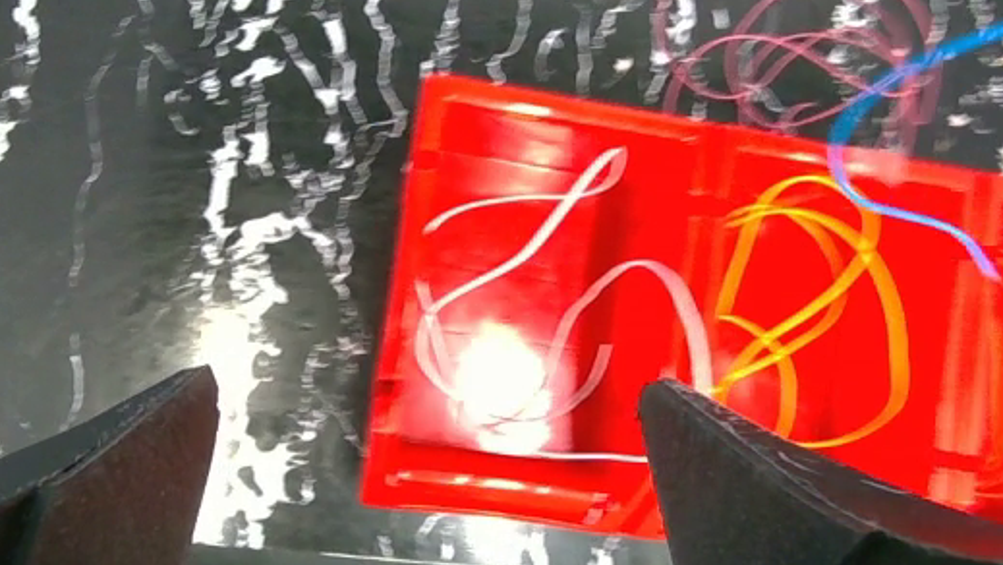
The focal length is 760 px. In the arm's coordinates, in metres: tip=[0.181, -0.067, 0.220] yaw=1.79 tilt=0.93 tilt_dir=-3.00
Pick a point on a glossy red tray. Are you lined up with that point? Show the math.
Glossy red tray: pixel (915, 370)
Going straight down, the gripper lands at: (398, 371)
Gap right in the picture: about 0.225 m
Gap up in the picture: about 0.002 m
Picture right, in the arm's axes = (cos(yaw), sin(yaw)) = (cos(1.79), sin(1.79)) = (-0.217, 0.976)
Picture up, in the arm's axes = (-sin(yaw), cos(yaw)) = (-0.976, -0.217)
Move = gap right * picture right + gap up * picture up = 0.225 * (-0.217, 0.976) + 0.002 * (-0.976, -0.217) = (-0.051, 0.219) m
Target = tip + move = (0.181, -0.067) + (-0.051, 0.219) = (0.130, 0.152) m
Length of the move = sqrt((-0.051)^2 + 0.219^2) = 0.225 m
Lined up (within 0.02 m)? 0.225 >= 0.02, so no
